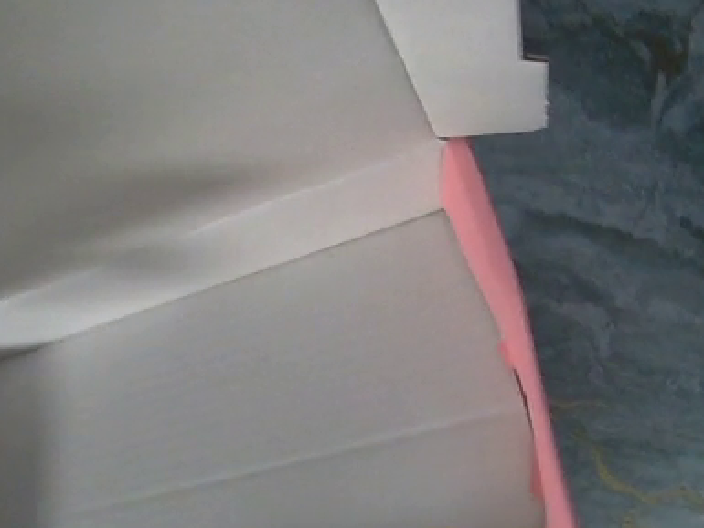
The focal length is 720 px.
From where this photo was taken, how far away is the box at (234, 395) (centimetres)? 20.8 cm.
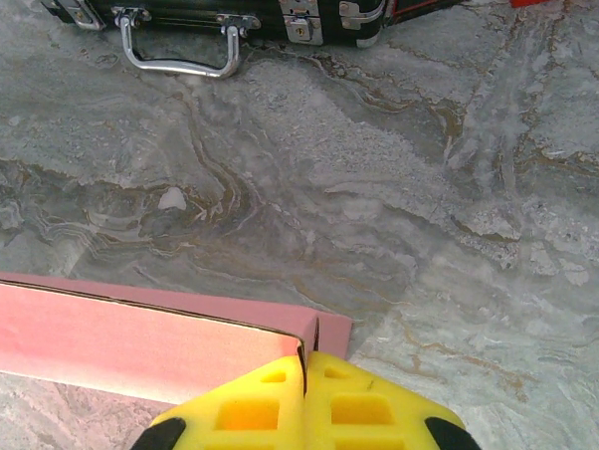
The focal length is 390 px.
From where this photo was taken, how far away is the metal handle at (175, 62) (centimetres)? 30.9 cm.
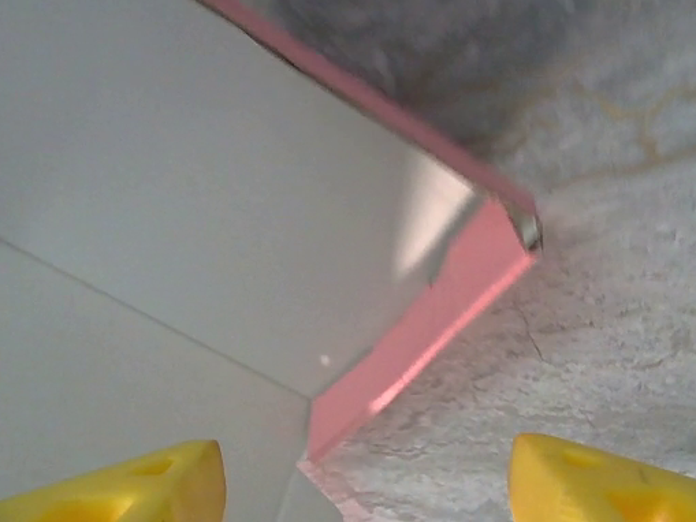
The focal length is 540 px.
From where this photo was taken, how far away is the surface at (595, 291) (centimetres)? 16.0 cm.
